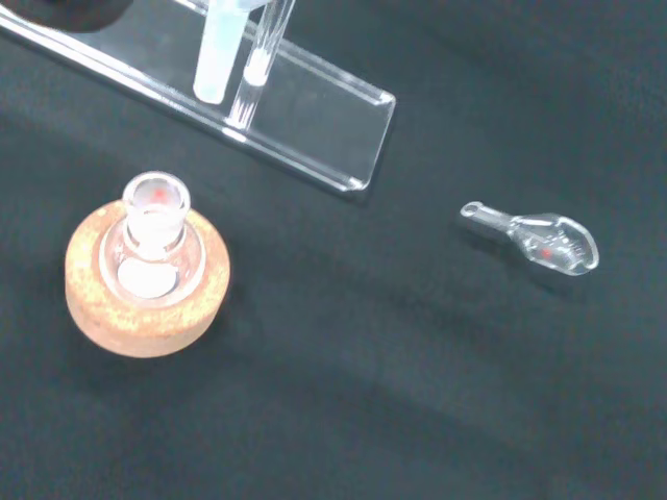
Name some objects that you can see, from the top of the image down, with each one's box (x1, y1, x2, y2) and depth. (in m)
1. clear acrylic rack: [0, 0, 396, 192]; 0.444 m
2. small glass pear-shaped flask: [99, 172, 206, 307]; 0.305 m
3. round cork ring: [65, 201, 230, 358]; 0.301 m
4. small glass pear-shaped flask: [461, 202, 599, 276]; 0.457 m

